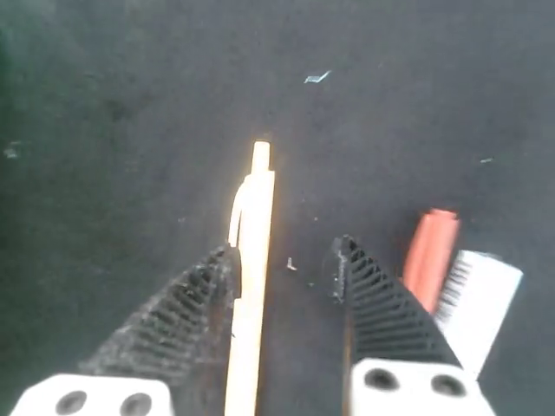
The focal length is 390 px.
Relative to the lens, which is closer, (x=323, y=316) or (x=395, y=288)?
(x=395, y=288)

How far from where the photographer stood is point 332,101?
150 millimetres

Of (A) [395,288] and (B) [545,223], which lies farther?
(B) [545,223]

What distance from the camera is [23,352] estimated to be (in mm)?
144

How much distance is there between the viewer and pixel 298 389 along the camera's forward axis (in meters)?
0.16

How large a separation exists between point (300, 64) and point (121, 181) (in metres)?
0.08

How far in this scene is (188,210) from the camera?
0.15 meters

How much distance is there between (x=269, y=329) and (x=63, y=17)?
5.28 inches

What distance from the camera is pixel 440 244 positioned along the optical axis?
154 millimetres

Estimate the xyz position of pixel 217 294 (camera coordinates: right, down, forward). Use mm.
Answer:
(-16, 26, 112)

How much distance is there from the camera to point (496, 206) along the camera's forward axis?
6.50 inches

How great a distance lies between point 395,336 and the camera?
89 mm

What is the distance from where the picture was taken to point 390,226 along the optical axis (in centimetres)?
15.9

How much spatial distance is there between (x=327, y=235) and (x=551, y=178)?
0.10 m

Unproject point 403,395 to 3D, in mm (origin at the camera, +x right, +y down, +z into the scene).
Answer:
(24, 35, 72)

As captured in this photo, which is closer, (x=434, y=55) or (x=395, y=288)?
(x=395, y=288)

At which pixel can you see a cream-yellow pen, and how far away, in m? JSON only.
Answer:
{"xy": [250, 260], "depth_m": 0.135}

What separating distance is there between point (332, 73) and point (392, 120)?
0.03 metres
